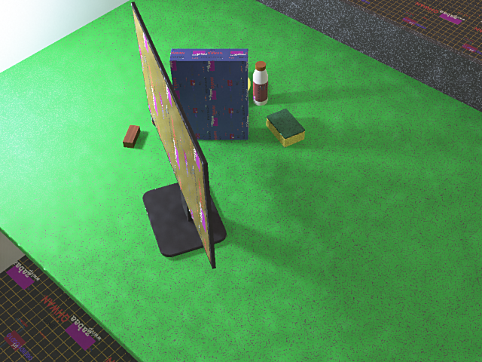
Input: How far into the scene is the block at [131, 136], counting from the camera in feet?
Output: I'd estimate 5.8 feet.
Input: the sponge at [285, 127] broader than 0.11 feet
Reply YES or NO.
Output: YES
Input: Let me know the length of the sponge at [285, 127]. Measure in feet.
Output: Probably 0.4 feet.
